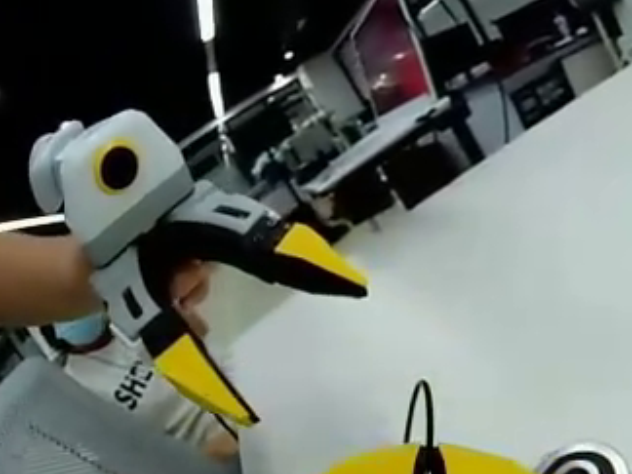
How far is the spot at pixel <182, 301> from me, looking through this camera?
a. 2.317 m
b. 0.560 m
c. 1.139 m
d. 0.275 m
d
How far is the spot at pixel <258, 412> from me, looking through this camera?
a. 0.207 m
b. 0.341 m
b
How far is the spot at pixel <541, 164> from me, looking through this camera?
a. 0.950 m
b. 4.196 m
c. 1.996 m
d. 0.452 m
d
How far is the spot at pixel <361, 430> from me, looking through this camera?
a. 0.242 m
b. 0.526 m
a
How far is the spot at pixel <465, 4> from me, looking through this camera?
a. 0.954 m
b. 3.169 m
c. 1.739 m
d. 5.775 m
b
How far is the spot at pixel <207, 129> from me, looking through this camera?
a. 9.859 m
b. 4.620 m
b
